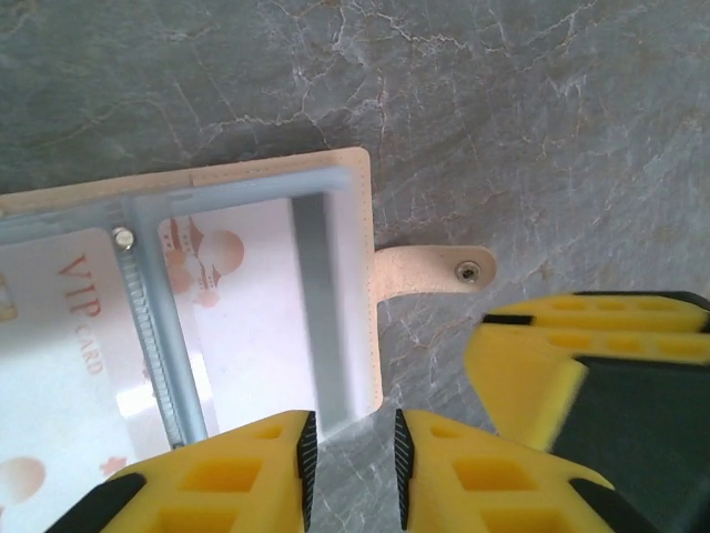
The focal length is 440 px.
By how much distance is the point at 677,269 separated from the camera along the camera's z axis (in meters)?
0.39

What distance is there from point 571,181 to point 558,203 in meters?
0.02

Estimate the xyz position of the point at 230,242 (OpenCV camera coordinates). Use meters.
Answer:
(-0.035, -0.007, 0.127)

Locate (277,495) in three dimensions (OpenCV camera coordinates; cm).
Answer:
(-1.0, 3.2, 6.0)

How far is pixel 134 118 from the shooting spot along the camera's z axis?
11.2cm

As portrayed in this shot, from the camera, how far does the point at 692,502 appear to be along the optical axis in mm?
96

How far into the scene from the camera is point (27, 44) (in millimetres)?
96

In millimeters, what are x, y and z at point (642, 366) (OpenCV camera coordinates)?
(65, 22, 96)

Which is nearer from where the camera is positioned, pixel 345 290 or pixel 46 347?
pixel 46 347

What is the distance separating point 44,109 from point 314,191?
0.07m

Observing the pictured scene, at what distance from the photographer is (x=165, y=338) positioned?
4.83 inches

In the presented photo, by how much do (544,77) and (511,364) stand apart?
156mm

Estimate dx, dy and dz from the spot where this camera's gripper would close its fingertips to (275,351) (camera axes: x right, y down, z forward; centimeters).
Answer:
(-2.6, -0.7, 5.3)

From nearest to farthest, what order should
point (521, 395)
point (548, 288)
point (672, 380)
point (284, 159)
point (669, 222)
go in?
point (672, 380) → point (521, 395) → point (284, 159) → point (548, 288) → point (669, 222)

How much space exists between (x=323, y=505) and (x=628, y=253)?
0.28m

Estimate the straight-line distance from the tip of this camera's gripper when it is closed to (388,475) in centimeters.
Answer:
13.8

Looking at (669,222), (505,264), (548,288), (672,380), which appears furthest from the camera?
(669,222)

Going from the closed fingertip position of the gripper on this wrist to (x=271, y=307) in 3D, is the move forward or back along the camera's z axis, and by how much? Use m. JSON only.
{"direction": "forward", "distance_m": 0.048}

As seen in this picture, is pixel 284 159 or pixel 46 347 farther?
pixel 284 159

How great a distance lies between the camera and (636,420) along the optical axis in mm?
98

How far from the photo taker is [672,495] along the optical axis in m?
0.10

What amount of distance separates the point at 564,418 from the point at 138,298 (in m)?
0.11

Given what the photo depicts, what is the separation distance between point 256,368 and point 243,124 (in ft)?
0.25

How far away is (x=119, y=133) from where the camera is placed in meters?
0.11

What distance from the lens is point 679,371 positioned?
92mm

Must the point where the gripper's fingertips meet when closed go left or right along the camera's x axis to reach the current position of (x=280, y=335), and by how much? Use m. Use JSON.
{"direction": "left", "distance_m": 0.024}

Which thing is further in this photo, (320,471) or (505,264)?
(505,264)
